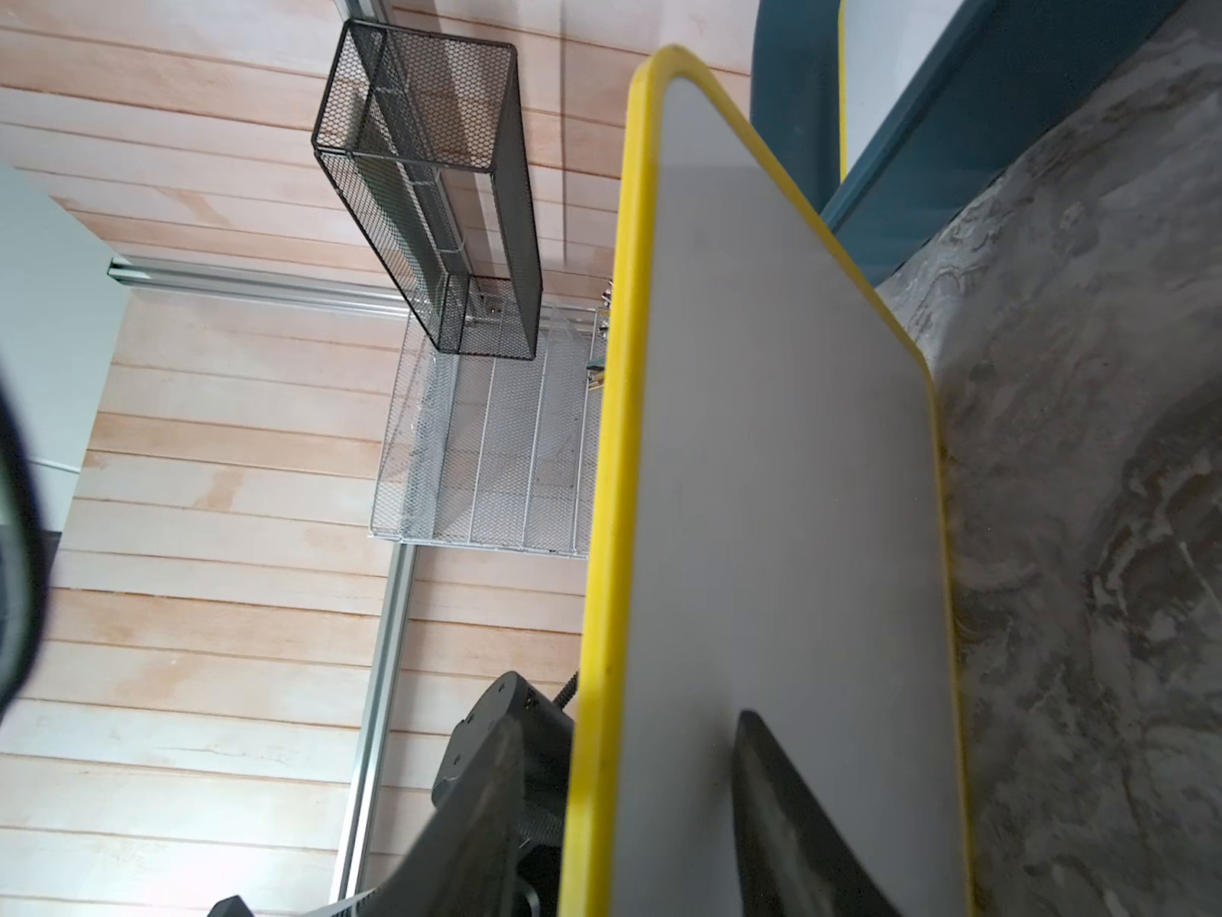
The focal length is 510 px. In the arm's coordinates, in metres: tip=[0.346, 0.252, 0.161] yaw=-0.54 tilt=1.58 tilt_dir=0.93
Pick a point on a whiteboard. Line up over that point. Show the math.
Whiteboard: at (782, 475)
Spot straight below the gripper: (700, 751)
Offset right in the image ≈ 0.036 m
Offset up in the image ≈ 0.044 m
Image right, in the arm's axes = (cos(yaw), sin(yaw)) = (cos(-0.54), sin(-0.54)) = (0.858, -0.514)
Image up, in the arm's axes = (-sin(yaw), cos(yaw)) = (0.514, 0.858)
Move = offset right · image right + offset up · image up = 0.036 · (0.858, -0.514) + 0.044 · (0.514, 0.858) = (0.054, 0.019) m
New position = tip + move = (0.346, 0.252) + (0.054, 0.019) = (0.400, 0.271) m
Length of the move = √(0.054² + 0.019²) = 0.057 m
Lined up already (within 0.02 m)? 0.057 ≥ 0.02, so no
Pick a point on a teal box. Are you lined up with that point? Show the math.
Teal box: at (958, 120)
Spot straight below the gripper: (700, 751)
Offset right in the image ≈ 0.133 m
Offset up in the image ≈ 0.138 m
Image right, in the arm's axes = (cos(yaw), sin(yaw)) = (cos(-0.54), sin(-0.54)) = (0.858, -0.514)
Image up, in the arm's axes = (-sin(yaw), cos(yaw)) = (0.514, 0.858)
Move = offset right · image right + offset up · image up = 0.133 · (0.858, -0.514) + 0.138 · (0.514, 0.858) = (0.185, 0.050) m
New position = tip + move = (0.346, 0.252) + (0.185, 0.050) = (0.531, 0.302) m
Length of the move = √(0.185² + 0.050²) = 0.192 m
Lined up (within 0.02 m)? 0.192 ≥ 0.02, so no
